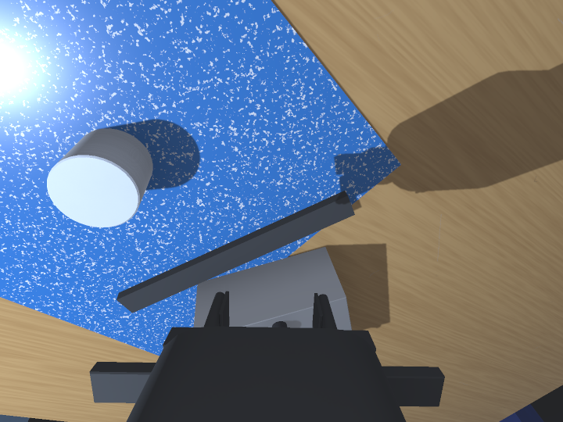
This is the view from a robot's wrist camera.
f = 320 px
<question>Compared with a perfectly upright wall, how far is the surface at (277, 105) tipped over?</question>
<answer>90°</answer>
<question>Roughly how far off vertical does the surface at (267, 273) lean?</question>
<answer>0°</answer>
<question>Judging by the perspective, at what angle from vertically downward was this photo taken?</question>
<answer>35°</answer>
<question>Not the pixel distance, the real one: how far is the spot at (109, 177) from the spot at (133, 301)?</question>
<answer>15.8 centimeters</answer>
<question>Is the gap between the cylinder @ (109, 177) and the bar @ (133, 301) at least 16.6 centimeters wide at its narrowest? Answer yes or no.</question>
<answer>No</answer>
